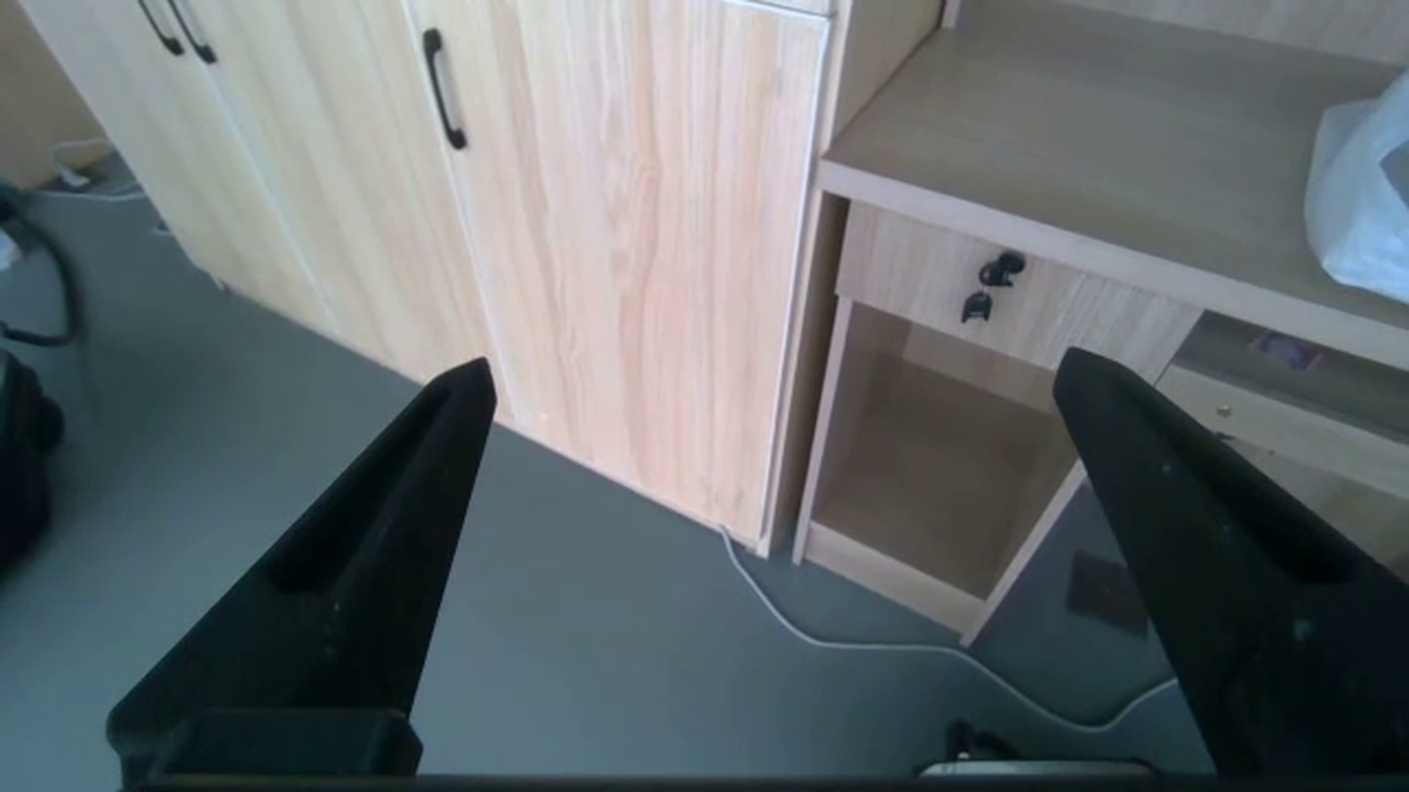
which farther the keyed drawer at 912,262 or the white plastic shopping bag at 1357,185: The keyed drawer
the keyed drawer at 912,262 tip-to-tip length: 281 mm
